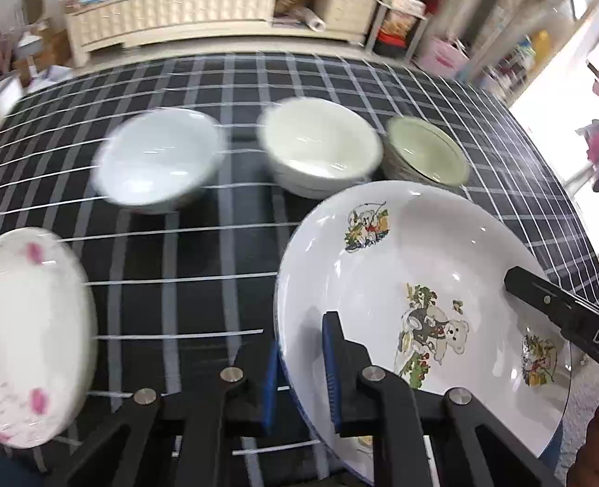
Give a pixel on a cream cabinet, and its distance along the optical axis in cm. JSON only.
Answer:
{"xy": [186, 16], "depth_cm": 105.0}

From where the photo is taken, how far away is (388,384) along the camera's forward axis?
0.233ft

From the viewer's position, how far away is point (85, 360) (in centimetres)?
14.1

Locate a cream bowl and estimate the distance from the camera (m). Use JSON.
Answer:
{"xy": [319, 146], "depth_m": 0.292}

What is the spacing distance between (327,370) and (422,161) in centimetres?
30.8

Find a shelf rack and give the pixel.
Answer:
[409,2]

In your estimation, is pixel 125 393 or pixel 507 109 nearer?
pixel 125 393

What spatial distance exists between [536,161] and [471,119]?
198 millimetres

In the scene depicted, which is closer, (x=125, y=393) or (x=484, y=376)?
(x=484, y=376)

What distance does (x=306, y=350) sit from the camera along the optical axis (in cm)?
10.7

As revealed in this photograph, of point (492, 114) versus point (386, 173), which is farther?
point (492, 114)

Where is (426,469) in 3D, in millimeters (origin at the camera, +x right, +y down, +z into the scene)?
(27, 48, 41)

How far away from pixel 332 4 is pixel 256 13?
430mm

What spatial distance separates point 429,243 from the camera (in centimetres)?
17.0

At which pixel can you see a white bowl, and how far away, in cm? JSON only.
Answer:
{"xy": [157, 160], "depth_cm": 24.4}

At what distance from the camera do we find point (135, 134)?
0.23 meters

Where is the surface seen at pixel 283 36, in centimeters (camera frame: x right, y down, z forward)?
(-9.6, -122.0, 136.3)

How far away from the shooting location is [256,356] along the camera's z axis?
0.09 m

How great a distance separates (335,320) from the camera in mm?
109

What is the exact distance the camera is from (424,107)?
0.42 m

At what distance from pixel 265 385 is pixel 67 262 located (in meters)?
0.19
